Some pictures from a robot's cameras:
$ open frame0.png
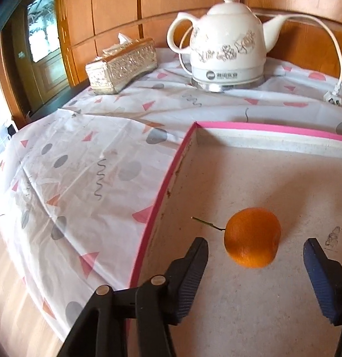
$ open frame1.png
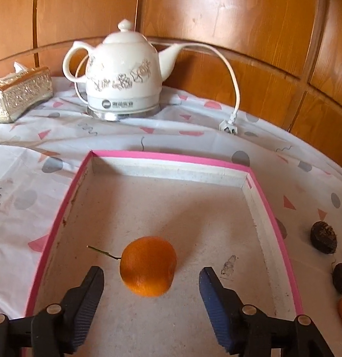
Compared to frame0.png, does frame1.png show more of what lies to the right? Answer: yes
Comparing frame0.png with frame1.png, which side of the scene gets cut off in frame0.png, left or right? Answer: right
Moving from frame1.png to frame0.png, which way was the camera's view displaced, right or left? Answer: left
